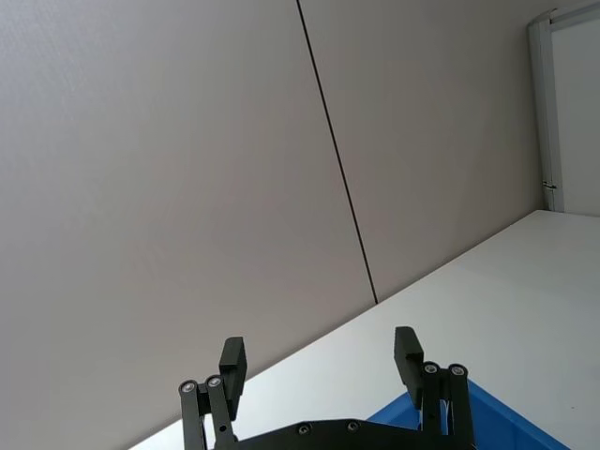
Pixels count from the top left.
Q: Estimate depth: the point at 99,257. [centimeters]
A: Close to 42.4 centimeters.
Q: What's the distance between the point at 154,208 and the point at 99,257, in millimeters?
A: Straight line: 82 millimeters.
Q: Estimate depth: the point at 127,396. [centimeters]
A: Roughly 46.0 centimeters from the viewpoint.
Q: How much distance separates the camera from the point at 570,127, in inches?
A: Roughly 25.2 inches.
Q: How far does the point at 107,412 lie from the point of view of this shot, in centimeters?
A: Estimated at 45.3 centimeters.
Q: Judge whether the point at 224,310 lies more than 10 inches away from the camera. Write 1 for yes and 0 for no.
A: 1
